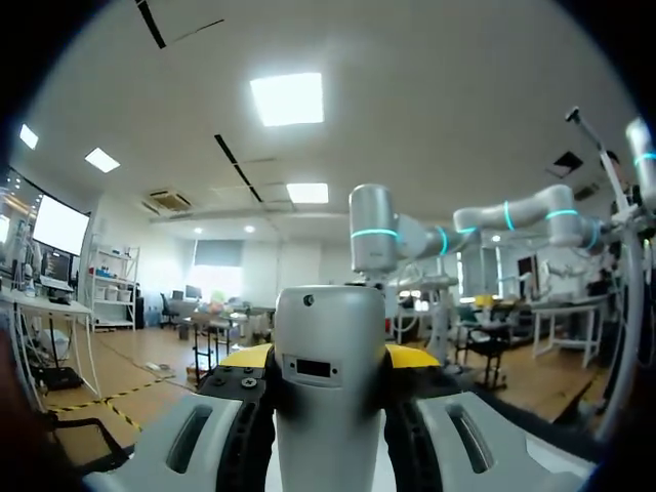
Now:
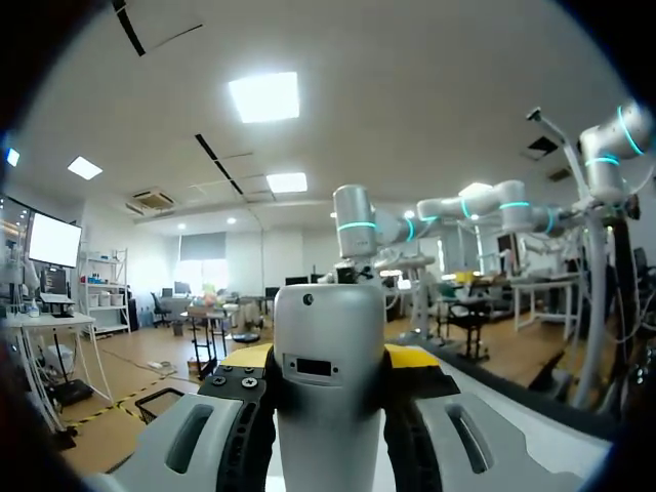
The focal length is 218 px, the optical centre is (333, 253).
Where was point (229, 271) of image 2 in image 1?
[243, 280]
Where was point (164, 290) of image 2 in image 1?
[175, 292]
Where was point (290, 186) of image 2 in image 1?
[311, 196]
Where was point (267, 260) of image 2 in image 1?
[283, 273]
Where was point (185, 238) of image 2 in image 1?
[201, 242]
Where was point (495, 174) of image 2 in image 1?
[520, 193]
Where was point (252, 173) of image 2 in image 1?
[272, 181]
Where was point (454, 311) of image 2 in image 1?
[473, 336]
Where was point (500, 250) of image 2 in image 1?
[520, 273]
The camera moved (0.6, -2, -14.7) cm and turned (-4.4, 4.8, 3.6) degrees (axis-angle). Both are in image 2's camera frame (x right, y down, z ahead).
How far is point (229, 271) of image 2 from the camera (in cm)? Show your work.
Match in image 1: (243, 280)
Lens distortion: too large to triangulate
Depth ≈ 490.8 cm
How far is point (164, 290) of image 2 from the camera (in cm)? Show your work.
Match in image 1: (175, 292)
Lens distortion: too large to triangulate
Depth ≈ 439.7 cm
